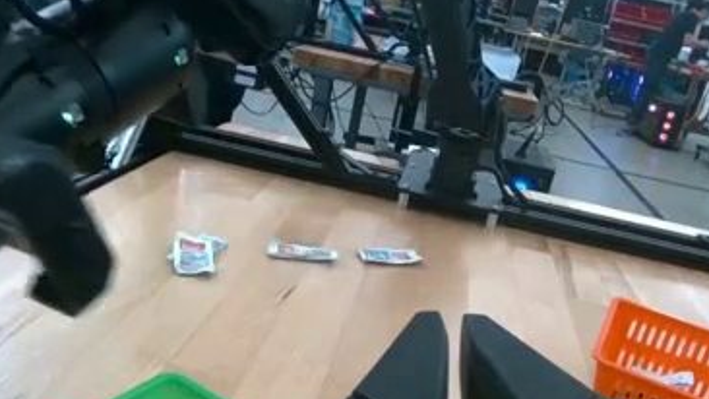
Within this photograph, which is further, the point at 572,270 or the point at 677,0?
the point at 677,0

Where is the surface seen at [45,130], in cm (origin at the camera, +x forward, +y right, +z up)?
(20.3, -9.6, 2.1)

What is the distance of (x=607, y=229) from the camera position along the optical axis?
78.8 cm

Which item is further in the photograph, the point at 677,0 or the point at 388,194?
the point at 677,0

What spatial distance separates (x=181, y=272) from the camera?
53.6cm

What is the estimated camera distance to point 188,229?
2.049ft

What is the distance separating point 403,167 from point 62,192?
26.66 inches

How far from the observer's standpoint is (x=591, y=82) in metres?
4.096

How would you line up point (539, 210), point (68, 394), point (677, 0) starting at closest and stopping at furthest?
point (68, 394) → point (539, 210) → point (677, 0)

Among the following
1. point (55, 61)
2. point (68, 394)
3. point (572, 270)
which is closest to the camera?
point (55, 61)

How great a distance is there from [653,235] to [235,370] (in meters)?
0.602

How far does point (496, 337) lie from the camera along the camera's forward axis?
9.1 centimetres

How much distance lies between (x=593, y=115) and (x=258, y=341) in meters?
4.109

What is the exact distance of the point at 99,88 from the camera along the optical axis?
219 mm

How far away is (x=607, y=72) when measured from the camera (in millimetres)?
4068

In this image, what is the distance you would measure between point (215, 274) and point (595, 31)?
4.016 meters

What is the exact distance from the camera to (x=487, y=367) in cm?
8.5

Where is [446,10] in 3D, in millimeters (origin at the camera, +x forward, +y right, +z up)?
(604, 86, 175)

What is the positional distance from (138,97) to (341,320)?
30.9 centimetres

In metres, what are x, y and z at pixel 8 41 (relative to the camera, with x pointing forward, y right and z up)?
(0.202, -0.106, 0.048)

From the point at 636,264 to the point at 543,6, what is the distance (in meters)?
3.632

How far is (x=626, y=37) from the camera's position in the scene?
4015mm
